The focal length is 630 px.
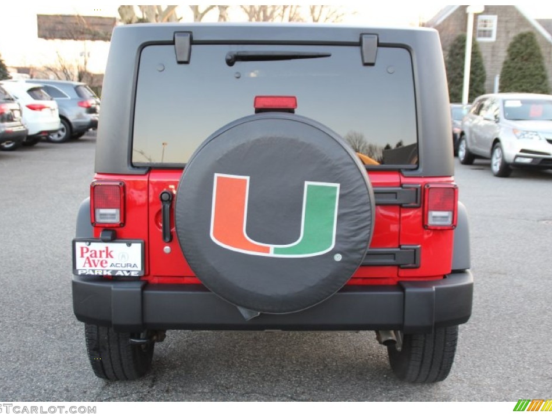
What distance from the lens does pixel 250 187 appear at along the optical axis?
8.74 ft

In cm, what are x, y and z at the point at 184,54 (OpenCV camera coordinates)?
(-44, -73, 299)

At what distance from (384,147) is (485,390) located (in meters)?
1.51

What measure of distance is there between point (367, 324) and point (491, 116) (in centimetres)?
1187

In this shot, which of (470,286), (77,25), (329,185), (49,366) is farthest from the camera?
(77,25)

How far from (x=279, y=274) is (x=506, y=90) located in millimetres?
34156

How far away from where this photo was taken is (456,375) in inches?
145

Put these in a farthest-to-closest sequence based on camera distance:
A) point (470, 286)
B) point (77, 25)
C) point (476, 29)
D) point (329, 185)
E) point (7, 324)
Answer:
point (476, 29)
point (77, 25)
point (7, 324)
point (470, 286)
point (329, 185)

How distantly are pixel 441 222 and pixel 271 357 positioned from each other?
1.48 meters

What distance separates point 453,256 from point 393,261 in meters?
0.43

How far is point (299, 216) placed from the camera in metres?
2.66

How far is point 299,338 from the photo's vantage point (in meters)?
4.27

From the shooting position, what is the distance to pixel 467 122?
15.4 metres

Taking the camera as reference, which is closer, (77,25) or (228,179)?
(228,179)

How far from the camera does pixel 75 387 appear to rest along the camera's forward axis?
3.44 metres

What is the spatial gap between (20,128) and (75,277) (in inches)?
480

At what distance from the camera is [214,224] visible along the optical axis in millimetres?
2700

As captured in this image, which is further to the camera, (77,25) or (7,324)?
(77,25)

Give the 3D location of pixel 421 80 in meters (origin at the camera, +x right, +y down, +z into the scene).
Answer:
(0.69, -0.60, 3.01)

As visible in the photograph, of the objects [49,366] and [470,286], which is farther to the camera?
[49,366]

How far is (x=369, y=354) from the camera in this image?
399 centimetres

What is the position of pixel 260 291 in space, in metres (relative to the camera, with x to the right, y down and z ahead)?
(-0.07, 0.37, 2.72)

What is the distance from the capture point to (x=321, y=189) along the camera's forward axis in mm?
2656
